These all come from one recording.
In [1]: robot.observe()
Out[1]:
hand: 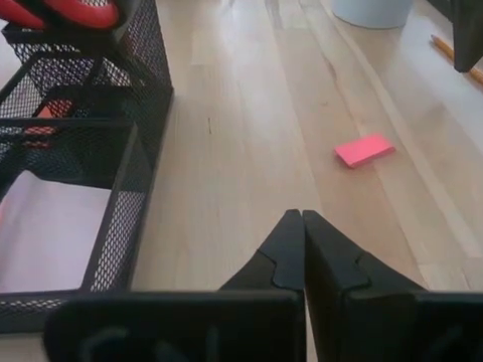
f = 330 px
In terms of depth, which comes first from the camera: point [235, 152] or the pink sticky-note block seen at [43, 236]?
The pink sticky-note block seen at [43, 236].

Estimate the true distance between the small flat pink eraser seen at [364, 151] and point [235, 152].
98 millimeters.

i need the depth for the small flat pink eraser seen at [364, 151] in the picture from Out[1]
243 millimeters.

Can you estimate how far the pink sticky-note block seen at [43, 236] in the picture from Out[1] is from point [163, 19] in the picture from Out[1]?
314 millimeters.

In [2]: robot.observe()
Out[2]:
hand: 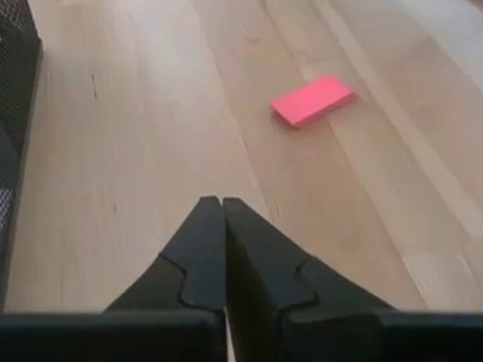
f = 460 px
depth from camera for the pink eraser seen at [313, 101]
256 millimeters.

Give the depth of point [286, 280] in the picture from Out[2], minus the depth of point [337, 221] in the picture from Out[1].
-136 millimeters.

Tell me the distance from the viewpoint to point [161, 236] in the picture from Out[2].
201 millimeters.

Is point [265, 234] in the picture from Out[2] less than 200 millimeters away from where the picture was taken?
Yep.

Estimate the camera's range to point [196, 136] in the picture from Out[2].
240 millimeters.

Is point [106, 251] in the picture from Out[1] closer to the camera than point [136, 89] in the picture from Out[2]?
Yep.

